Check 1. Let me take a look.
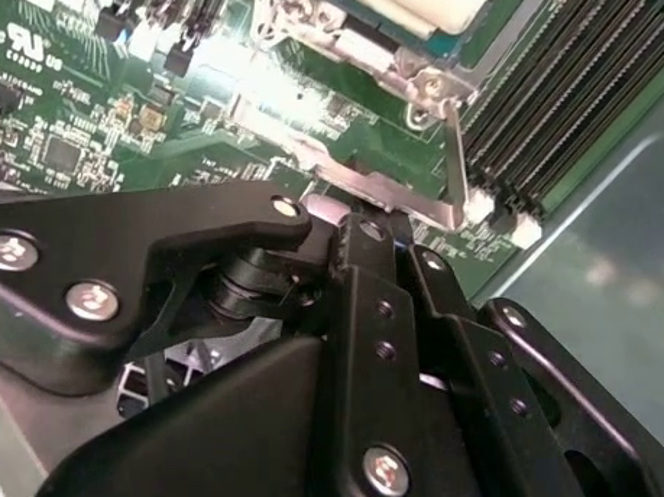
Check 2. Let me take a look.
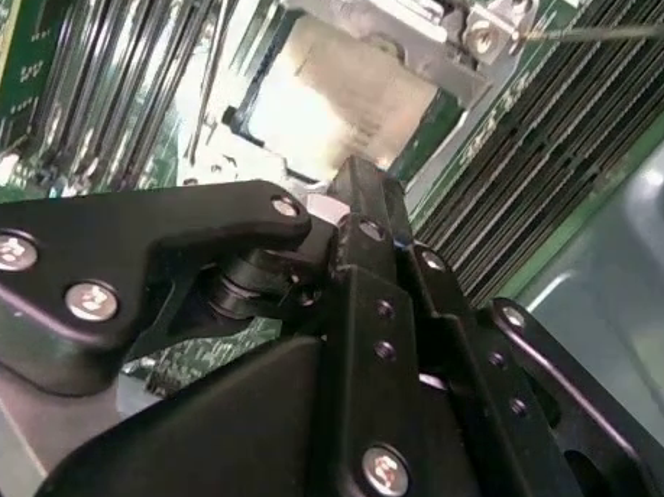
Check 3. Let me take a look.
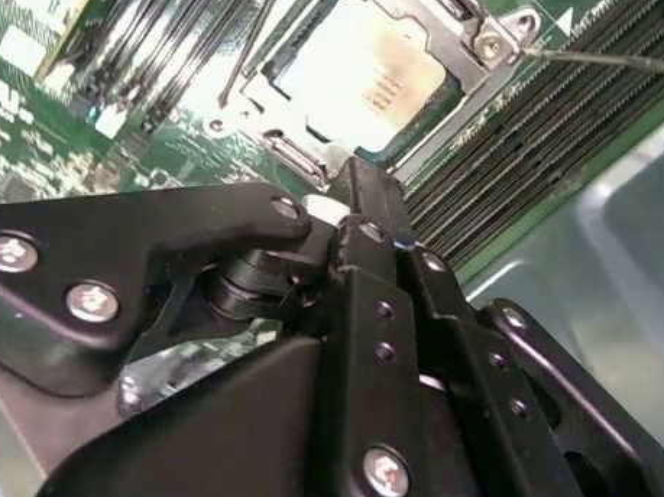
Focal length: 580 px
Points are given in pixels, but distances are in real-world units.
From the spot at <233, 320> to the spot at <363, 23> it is 110 millimetres.
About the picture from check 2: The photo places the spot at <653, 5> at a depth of 150 millimetres.
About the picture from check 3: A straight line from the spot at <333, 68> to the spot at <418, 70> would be 28 millimetres long.
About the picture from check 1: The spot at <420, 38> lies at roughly 169 millimetres from the camera.
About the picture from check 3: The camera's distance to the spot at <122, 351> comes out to 71 millimetres.
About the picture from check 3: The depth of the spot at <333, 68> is 186 millimetres.
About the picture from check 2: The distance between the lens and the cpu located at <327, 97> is 159 millimetres.
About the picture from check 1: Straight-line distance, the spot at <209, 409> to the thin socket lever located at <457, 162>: 136 millimetres.
